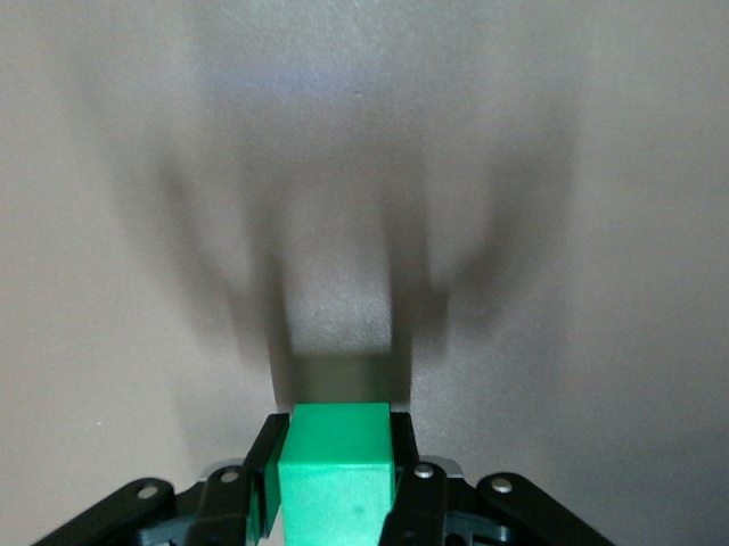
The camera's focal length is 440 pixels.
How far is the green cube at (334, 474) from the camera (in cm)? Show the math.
Actual span ≈ 3.3 cm
Edge pixels: (278, 474), (393, 474)
Apparent span = 393 - 278 = 115 px
Depth = focal length * actual span / apparent span = 440 * 3.3 / 115 = 12.6 cm
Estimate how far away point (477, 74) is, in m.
0.127
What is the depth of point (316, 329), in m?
0.159
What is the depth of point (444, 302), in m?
0.154
